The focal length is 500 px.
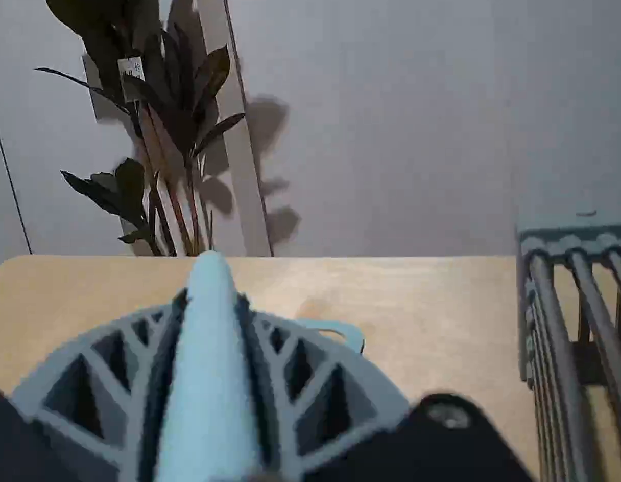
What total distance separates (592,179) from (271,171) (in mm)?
943

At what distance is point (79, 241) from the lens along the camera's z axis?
6.973 feet

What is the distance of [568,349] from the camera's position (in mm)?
179

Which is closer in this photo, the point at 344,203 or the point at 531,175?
the point at 531,175

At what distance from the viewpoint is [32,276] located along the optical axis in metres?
0.543

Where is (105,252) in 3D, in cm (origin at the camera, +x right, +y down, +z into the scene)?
(-88.3, 7.3, 209.7)

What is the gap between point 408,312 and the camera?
0.373 meters

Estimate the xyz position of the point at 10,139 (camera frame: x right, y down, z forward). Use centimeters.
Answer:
(-136.4, -44.5, 204.4)

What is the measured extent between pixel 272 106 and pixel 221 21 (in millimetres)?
325

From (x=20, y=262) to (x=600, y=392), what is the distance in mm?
621

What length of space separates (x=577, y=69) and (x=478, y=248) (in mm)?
615

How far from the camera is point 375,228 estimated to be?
1.687 meters

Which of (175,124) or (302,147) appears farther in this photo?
(302,147)

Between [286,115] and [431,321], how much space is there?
135.9 cm

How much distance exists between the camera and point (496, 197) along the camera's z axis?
153.0 cm

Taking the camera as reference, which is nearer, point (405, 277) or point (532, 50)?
point (405, 277)

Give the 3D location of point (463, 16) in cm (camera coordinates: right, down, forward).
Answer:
(43.9, -60.9, 135.9)

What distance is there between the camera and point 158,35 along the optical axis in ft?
4.642

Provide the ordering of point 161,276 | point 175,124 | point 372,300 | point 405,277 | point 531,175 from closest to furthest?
point 372,300 < point 405,277 < point 161,276 < point 531,175 < point 175,124

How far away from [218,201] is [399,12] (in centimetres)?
79.8

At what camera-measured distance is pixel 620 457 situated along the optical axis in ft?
0.744

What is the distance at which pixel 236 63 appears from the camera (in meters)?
1.595

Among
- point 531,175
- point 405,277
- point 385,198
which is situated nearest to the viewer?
point 405,277
